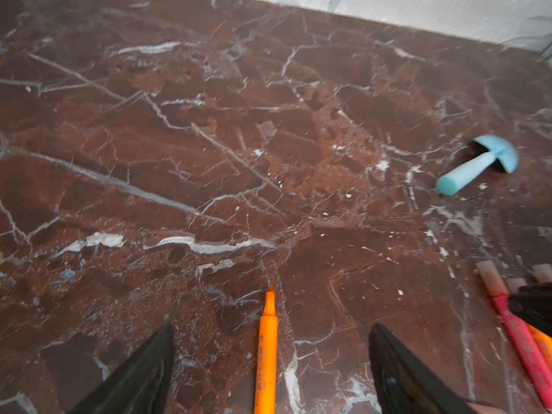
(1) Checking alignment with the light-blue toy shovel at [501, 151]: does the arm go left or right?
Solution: right
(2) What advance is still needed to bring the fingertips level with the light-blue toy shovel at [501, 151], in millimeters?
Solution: 280 mm
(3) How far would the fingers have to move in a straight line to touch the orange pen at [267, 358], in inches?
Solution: 4.5 in
